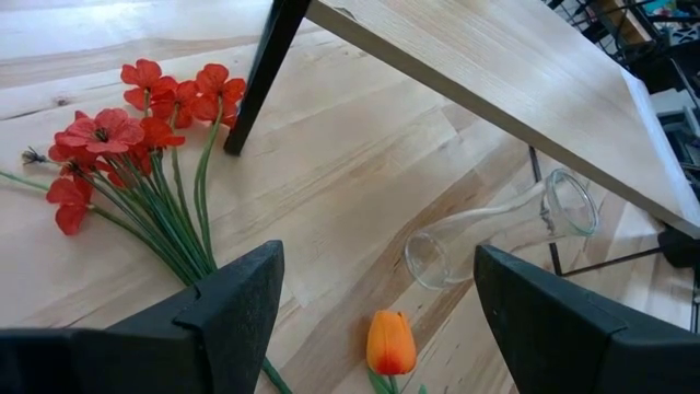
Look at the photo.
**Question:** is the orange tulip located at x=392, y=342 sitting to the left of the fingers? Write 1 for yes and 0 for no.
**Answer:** 0

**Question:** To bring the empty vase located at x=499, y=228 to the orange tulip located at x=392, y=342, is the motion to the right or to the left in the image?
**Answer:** left

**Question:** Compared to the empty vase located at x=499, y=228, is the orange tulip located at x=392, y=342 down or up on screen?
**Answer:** down

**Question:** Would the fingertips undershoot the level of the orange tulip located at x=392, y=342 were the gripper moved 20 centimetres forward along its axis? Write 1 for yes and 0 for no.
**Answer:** 0

